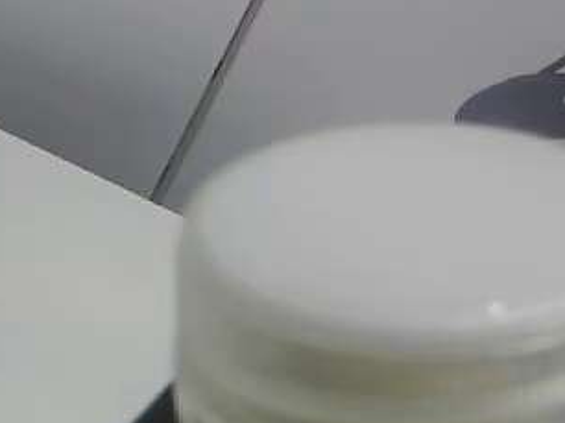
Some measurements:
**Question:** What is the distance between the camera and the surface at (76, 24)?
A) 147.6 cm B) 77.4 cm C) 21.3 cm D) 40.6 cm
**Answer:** B) 77.4 cm

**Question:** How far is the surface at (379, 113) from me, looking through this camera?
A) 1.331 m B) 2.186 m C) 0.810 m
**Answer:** C) 0.810 m

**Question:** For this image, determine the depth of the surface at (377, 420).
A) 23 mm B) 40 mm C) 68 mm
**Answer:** C) 68 mm

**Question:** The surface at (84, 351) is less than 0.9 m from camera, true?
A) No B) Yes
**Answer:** B) Yes

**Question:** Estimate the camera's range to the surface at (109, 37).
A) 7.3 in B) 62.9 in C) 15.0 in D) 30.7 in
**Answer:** D) 30.7 in

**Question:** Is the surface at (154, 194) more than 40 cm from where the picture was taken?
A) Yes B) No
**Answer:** A) Yes

